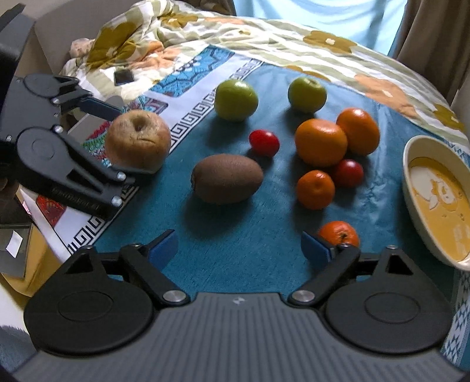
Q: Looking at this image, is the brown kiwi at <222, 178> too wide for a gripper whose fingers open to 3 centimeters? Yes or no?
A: Yes
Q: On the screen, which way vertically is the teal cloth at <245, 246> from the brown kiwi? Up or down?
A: Down
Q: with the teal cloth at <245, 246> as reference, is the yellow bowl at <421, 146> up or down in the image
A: Up
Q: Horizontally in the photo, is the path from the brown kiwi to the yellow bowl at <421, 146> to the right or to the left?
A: Right
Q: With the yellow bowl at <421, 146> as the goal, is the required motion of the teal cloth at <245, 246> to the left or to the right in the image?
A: Right
